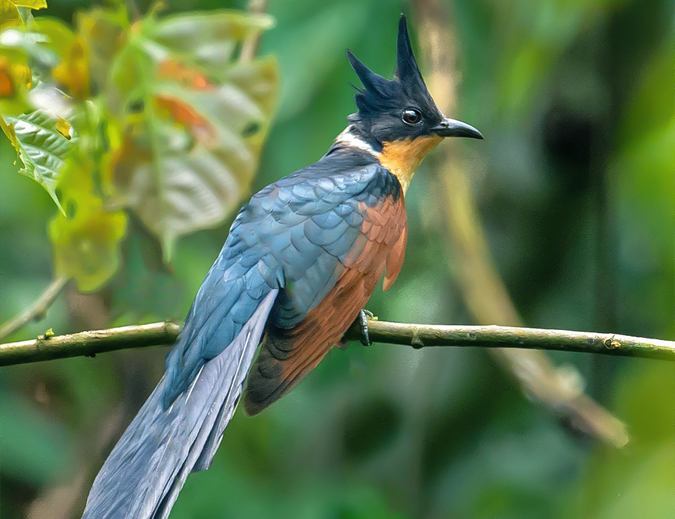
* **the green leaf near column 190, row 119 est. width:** 3.0 in
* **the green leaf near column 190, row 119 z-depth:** 22.6 in
